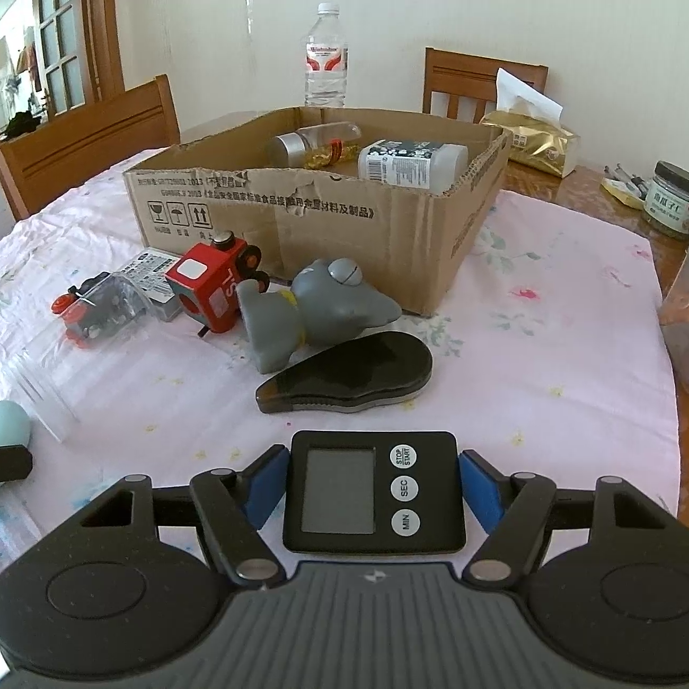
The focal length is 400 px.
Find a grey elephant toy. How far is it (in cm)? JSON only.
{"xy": [314, 313], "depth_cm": 18.0}
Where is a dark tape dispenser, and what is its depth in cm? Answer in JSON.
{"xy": [351, 377], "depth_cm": 18.4}
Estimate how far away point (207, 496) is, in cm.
8.1
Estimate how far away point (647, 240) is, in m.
0.326
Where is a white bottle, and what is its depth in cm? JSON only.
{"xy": [412, 165], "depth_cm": 28.3}
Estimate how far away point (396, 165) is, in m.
0.288
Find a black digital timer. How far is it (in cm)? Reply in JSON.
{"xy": [375, 491], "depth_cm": 13.1}
